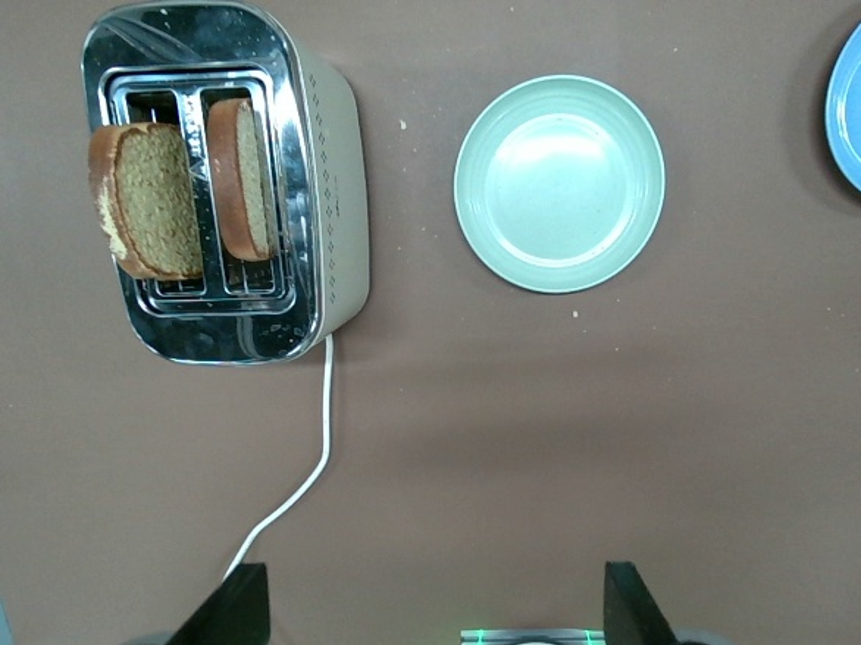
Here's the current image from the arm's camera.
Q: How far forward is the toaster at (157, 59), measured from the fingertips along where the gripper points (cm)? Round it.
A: 23 cm.
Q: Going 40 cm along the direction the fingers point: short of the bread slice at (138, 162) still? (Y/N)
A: N.
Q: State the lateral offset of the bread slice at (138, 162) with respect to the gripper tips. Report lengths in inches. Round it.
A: 8 in left.
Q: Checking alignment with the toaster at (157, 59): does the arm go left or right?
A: Left.
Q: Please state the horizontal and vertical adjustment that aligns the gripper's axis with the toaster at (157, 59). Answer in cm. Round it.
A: 20 cm left, 24 cm up.
